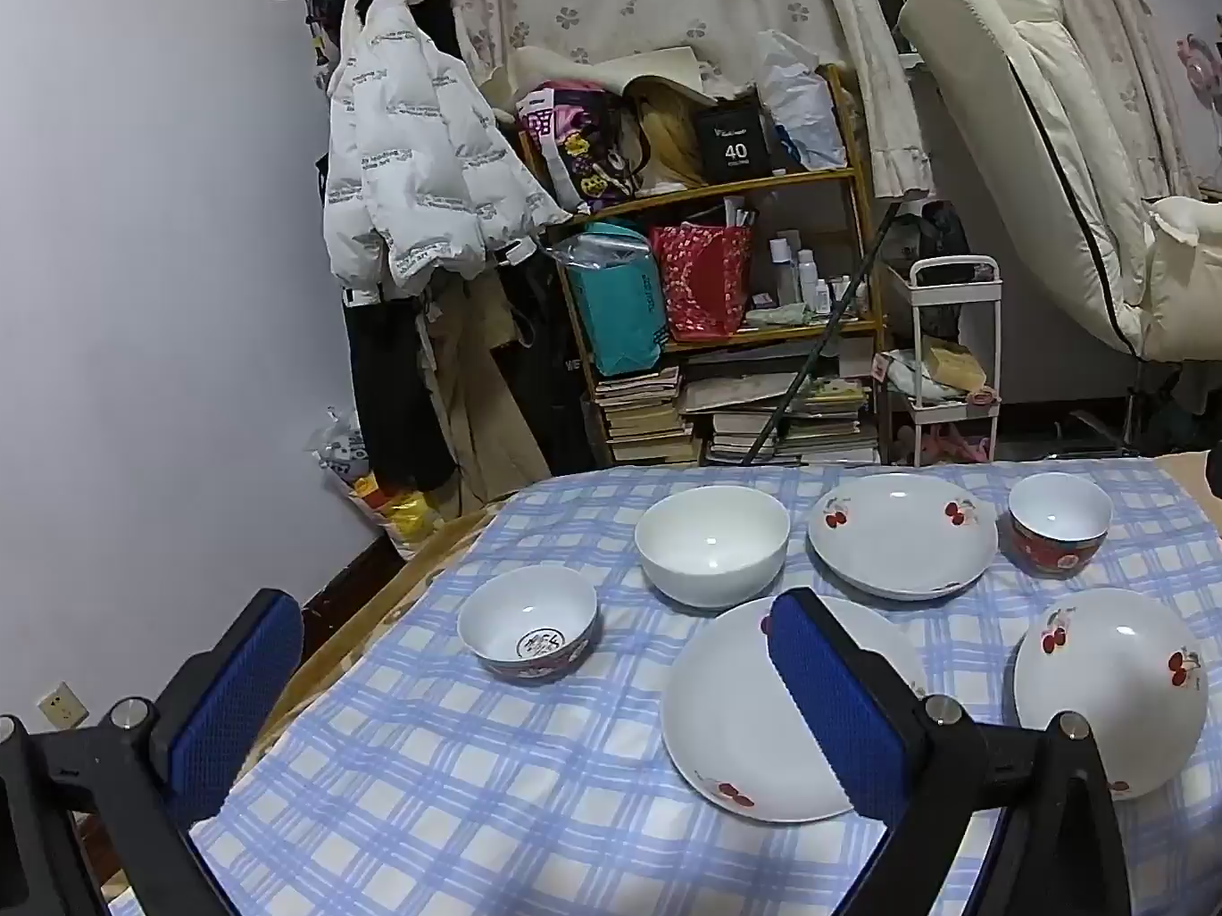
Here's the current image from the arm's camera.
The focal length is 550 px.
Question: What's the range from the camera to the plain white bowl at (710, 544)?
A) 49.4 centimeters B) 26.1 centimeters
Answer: A

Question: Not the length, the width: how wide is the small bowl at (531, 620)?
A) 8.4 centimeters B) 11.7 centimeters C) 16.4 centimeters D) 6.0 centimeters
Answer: B

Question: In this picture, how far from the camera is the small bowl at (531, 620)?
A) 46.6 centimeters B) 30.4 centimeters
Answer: A

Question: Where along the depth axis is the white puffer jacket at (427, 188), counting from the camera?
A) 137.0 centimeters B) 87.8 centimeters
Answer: B

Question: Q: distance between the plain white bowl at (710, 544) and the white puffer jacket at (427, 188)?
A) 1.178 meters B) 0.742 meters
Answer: B

